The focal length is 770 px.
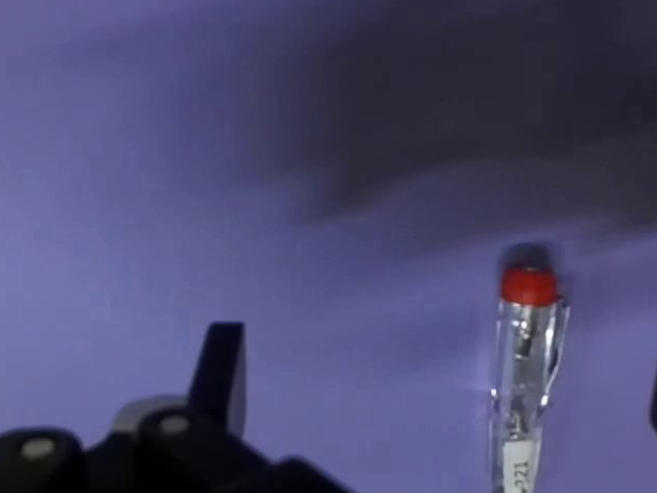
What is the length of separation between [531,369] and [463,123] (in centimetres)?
7.7

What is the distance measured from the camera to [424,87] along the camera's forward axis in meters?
0.213

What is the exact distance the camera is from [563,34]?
0.685 feet

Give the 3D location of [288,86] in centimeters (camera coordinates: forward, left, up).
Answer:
(21.3, 1.1, 4.4)

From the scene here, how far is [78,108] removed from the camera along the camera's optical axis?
0.215 meters

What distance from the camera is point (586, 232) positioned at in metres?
0.222

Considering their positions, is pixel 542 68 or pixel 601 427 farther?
pixel 601 427

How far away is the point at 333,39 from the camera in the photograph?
21.0 cm

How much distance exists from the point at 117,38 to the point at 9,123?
4.0 centimetres

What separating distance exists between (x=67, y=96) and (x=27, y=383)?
0.090 meters

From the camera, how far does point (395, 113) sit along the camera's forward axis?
8.44 inches

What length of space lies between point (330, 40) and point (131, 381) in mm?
119

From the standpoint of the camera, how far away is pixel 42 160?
0.219m

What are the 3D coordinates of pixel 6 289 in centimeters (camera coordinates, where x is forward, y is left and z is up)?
(22.9, 9.7, -1.3)

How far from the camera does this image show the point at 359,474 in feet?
0.795

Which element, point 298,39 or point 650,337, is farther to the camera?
point 650,337

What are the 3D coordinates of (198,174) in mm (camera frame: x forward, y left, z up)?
(219, 37, 20)

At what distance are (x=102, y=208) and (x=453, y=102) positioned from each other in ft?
0.343

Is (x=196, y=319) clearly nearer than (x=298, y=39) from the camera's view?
No

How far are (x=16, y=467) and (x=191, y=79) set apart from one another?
5.33 inches

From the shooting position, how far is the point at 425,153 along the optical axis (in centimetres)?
21.7
